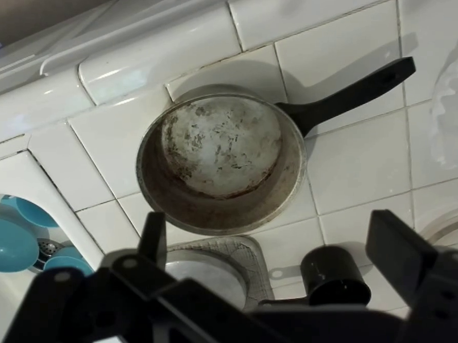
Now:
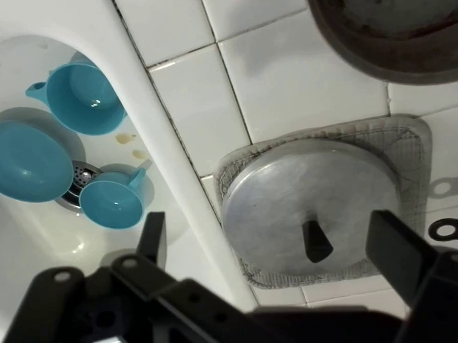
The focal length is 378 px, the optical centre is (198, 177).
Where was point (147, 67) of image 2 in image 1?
[75, 212]
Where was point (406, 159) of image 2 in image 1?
[245, 260]
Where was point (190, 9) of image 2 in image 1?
[98, 183]
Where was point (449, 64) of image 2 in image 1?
[236, 223]
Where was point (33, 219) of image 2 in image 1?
[8, 285]
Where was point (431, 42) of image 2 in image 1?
[235, 204]
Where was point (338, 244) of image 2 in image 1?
hidden
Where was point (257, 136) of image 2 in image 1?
hidden
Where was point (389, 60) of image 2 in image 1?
[206, 219]
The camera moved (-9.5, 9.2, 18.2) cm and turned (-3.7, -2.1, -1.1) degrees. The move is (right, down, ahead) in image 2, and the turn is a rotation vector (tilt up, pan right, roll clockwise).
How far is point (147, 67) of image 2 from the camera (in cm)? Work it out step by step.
Match in image 1: (75, 212)
Lens distortion: small
With the camera's turn undone = (75, 212) rotated by (3.7, 2.1, 1.1) degrees = (90, 185)
Shift in y = 185 - 67 = 118 px
Pixels from centre = 185 - 177 = 8 px
Depth = (focal length * move down - pixels from centre * move ahead) / shift = (378 * 9.2 - 8 * 18.2) / 118 = (3477.6 - 145.6) / 118 = 3332 / 118 = 28.2 cm
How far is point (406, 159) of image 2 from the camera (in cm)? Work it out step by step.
Match in image 1: (245, 260)
Lens distortion: small
With the camera's turn undone = (245, 260) rotated by (3.7, 2.1, 1.1) degrees = (257, 236)
Shift in x = 257 - 406 = -149 px
Pixels from centre = 257 - 198 = 59 px
Depth = (focal length * move right - pixels from centre * move ahead) / shift = (378 * (-9.5) - 59 * 18.2) / (-149) = (-3591 - 1073.8) / (-149) = -4664.8 / (-149) = 31.3 cm
